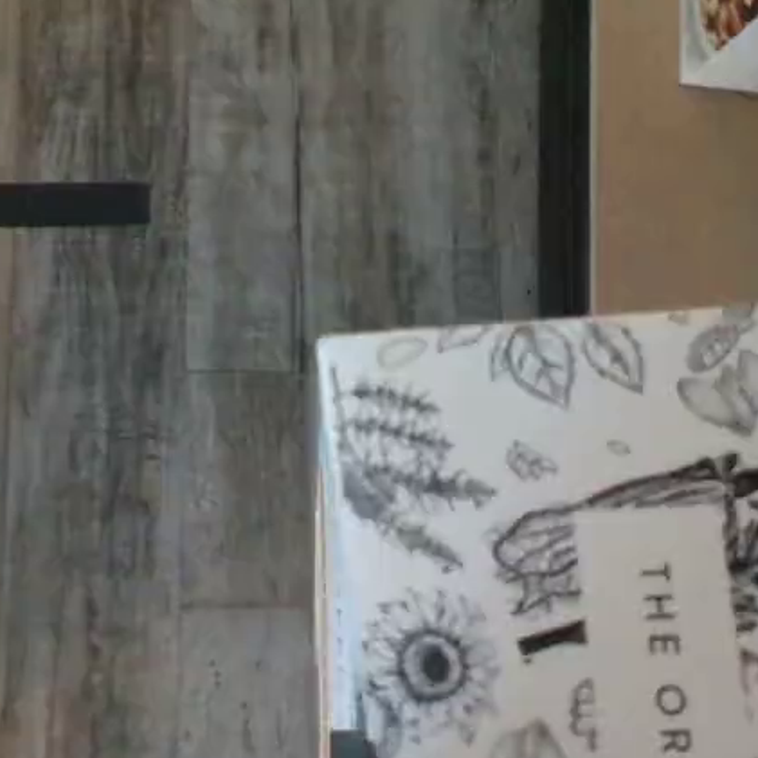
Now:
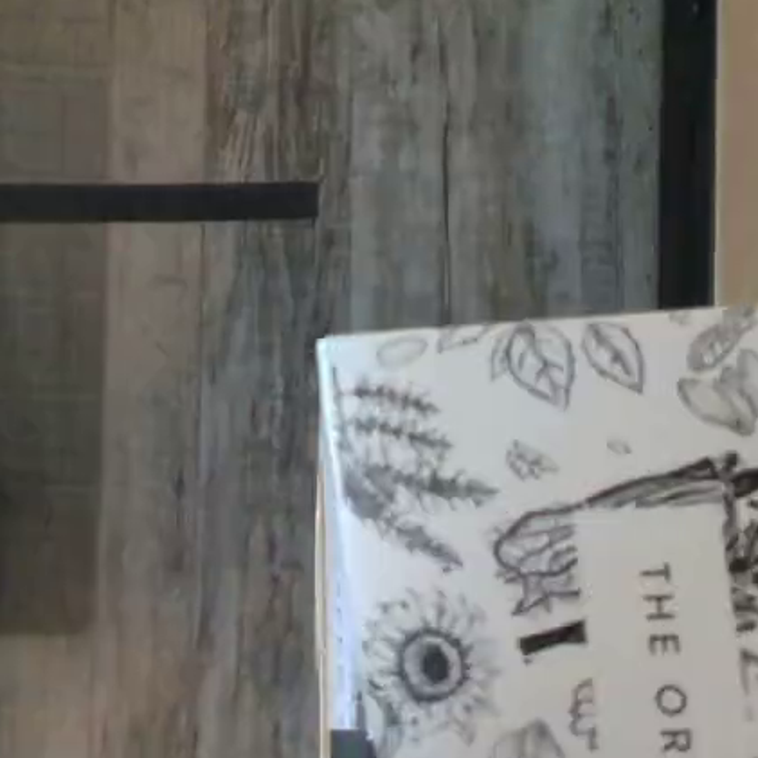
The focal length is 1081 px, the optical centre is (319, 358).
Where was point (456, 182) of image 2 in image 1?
[310, 184]
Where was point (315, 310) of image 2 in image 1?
[146, 330]
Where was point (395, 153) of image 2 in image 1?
[239, 151]
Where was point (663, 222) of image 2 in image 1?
[544, 229]
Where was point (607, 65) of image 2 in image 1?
[480, 54]
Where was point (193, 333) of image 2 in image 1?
[1, 357]
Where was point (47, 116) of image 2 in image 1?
out of view
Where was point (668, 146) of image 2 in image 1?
[549, 144]
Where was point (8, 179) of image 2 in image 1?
out of view
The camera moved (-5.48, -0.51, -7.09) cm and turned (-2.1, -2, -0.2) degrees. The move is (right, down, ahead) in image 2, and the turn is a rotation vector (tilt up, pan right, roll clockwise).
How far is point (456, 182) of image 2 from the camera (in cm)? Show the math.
Match in image 1: (310, 184)
Lens distortion: small
With the camera's turn undone = (310, 184) rotated by (2.1, 2, 0.2) degrees = (348, 143)
Parallax in x = 348 − 456 = -108 px
Pixels from centre = 348 − 319 = 29 px
Depth = (focal length × move right − pixels from centre × move ahead) ÷ parallax = (1081 × (-5.48) − 29 × (-7.09)) ÷ (-108) = (-5923.88 − (-205.61)) ÷ (-108) = -5718.27 ÷ (-108) = 52.9 cm
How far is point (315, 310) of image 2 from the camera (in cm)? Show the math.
Match in image 1: (146, 330)
Lens distortion: small
With the camera's turn undone = (146, 330) rotated by (2.1, 2, 0.2) degrees = (184, 290)
Parallax in x = 184 − 315 = -131 px
Pixels from centre = 184 − 319 = -135 px
Depth = (focal length × move right − pixels from centre × move ahead) ÷ parallax = (1081 × (-5.48) − (-135) × (-7.09)) ÷ (-131) = (-5923.88 − 957.15) ÷ (-131) = -6881.03 ÷ (-131) = 52.5 cm
